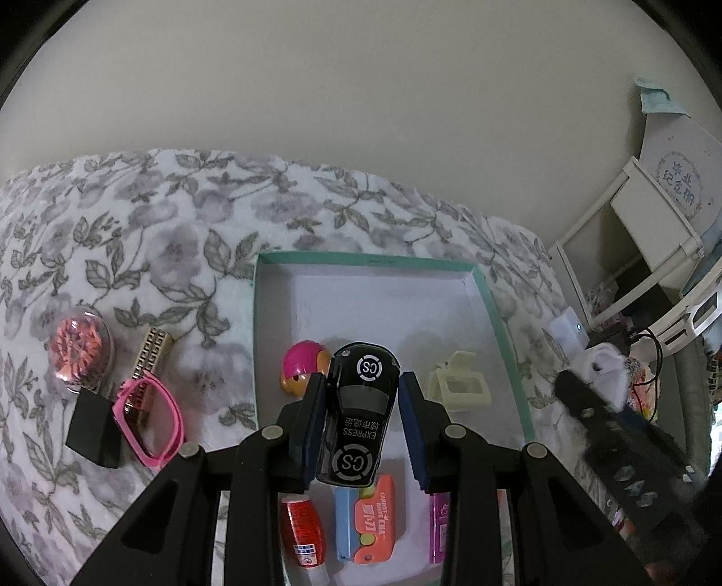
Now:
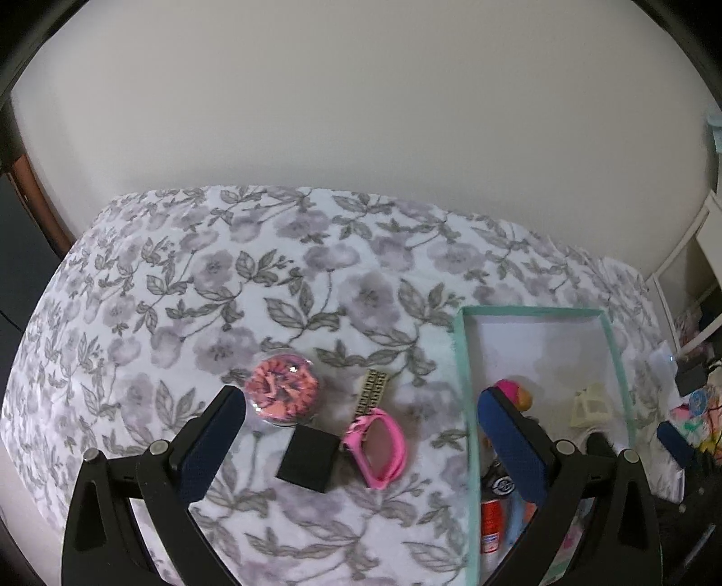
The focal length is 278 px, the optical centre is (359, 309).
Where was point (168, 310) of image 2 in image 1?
[20, 282]
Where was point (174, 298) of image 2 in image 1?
[25, 270]
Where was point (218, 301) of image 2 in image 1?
[53, 268]
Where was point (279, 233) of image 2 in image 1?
[117, 196]
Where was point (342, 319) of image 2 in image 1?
[143, 276]
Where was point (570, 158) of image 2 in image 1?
[445, 103]
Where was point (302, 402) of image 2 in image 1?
[83, 362]
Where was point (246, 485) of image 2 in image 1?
[59, 457]
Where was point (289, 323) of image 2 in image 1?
[99, 284]
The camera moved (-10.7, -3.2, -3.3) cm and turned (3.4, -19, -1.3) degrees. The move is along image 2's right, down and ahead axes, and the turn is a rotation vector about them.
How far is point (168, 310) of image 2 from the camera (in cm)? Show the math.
Same point in image 1: (20, 282)
Lens distortion: too large to triangulate
Estimated depth ≈ 29.0 cm
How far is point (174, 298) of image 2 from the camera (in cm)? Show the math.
Same point in image 1: (25, 270)
Lens distortion: too large to triangulate
Estimated depth ≈ 29.9 cm
